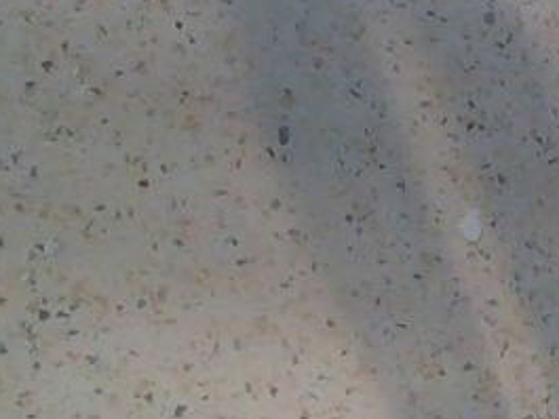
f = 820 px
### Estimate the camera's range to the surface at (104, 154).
Estimated at 21.3 centimeters.

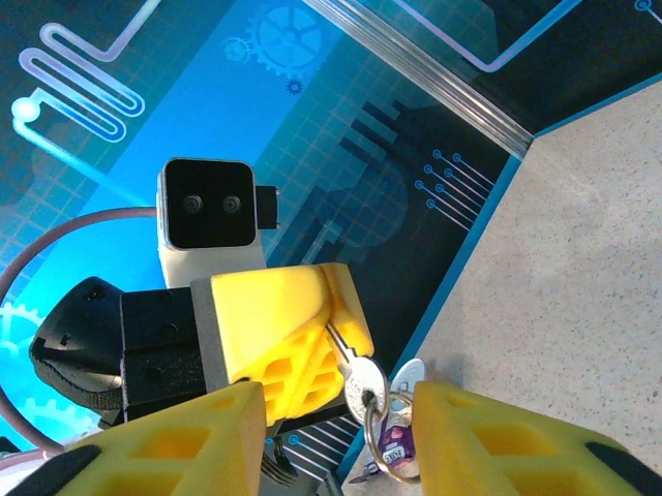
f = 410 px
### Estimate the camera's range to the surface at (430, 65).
Estimated at 77.2 centimeters.

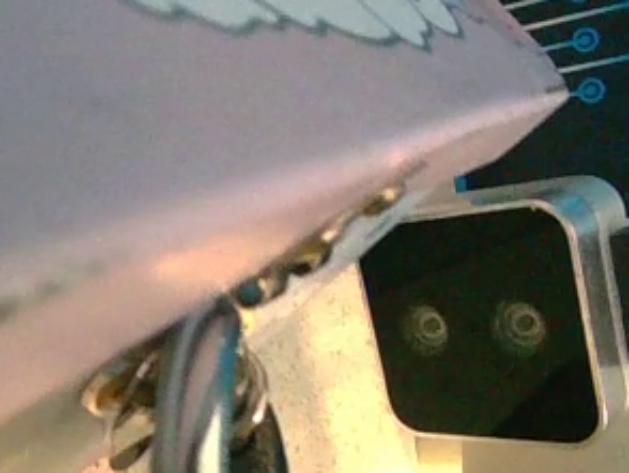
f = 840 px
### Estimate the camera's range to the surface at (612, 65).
Estimated at 63.0 centimeters.

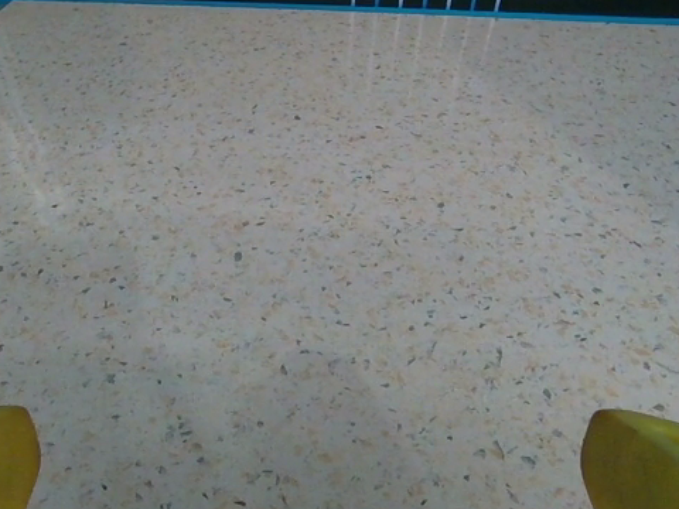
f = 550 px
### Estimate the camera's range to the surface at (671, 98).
Estimated at 32.8 centimeters.

